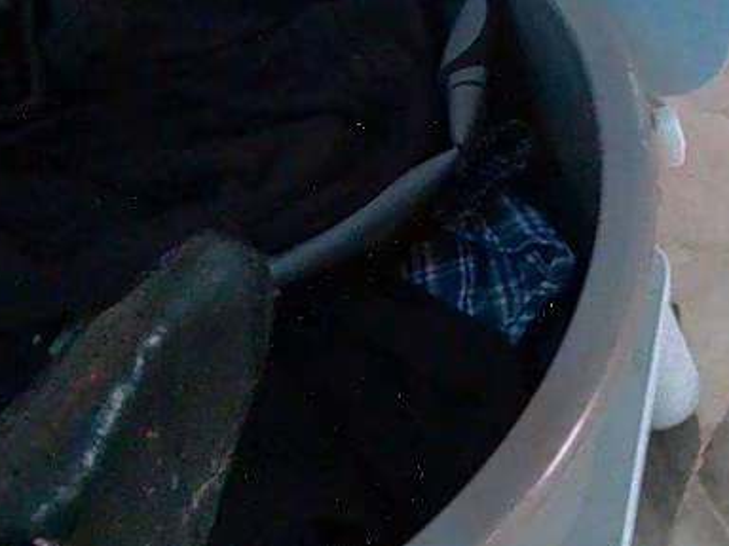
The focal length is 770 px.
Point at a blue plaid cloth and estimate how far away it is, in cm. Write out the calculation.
Pixel: (500, 264)
Opposite edges: (454, 306), (538, 213)
Apparent size = sqrt((538 - 454)**2 + (306 - 213)**2) = 125 px
Actual size ~ 4.7 cm
Distance from the camera = focal length * actual size / apparent size = 770 * 4.7 / 125 = 29.0 cm
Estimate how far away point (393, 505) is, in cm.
20.9
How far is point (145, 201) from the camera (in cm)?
25.5
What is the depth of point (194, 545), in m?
0.079
